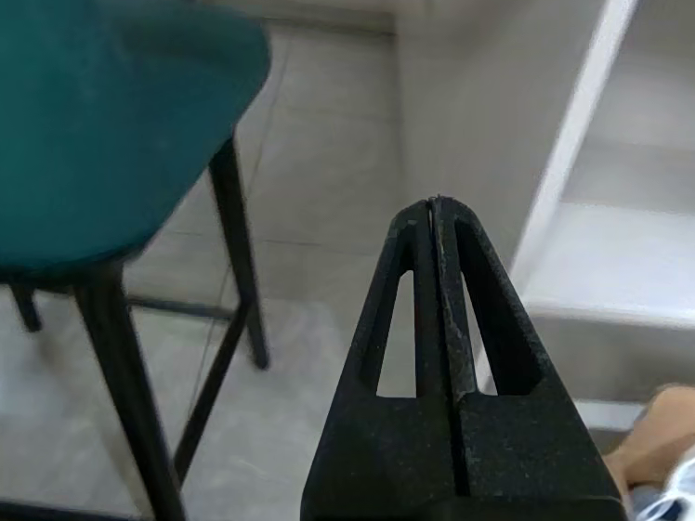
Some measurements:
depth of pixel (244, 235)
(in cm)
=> 81.1 centimetres
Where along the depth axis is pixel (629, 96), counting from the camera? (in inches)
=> 30.4 inches
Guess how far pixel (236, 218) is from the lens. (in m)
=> 0.784 metres
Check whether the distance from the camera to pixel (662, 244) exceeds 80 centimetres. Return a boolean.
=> False
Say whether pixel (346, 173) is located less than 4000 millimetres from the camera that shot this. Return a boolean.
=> True
